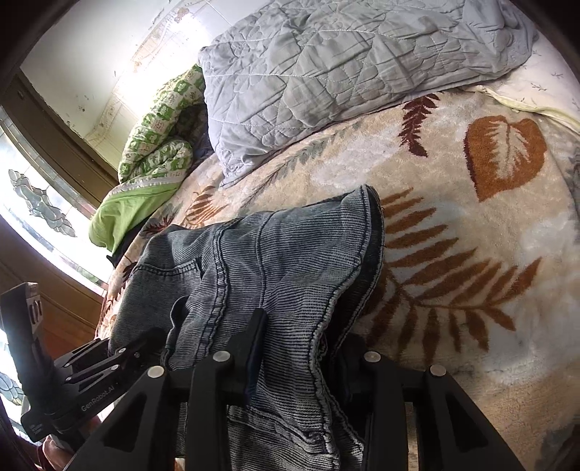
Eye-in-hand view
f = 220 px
camera-to-spot at pixel <230, 198> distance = 35.1 cm
camera distance the spot at pixel <382, 116> minus the spot at pixel <462, 372> = 15.7 cm
the spot at pixel <125, 171> depth value = 44.2 cm
farther object (the spot at pixel <423, 178> | the spot at pixel <407, 103>) = the spot at pixel <407, 103>
the spot at pixel <181, 374> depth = 7.0 cm
